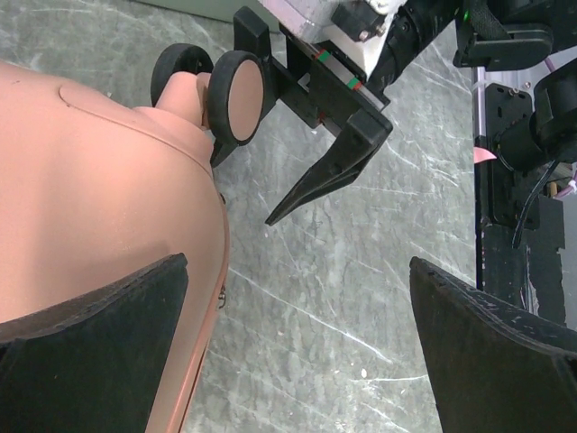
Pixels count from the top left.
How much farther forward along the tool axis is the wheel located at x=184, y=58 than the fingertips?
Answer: Approx. 12.9 centimeters.
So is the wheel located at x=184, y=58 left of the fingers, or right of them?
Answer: Left.
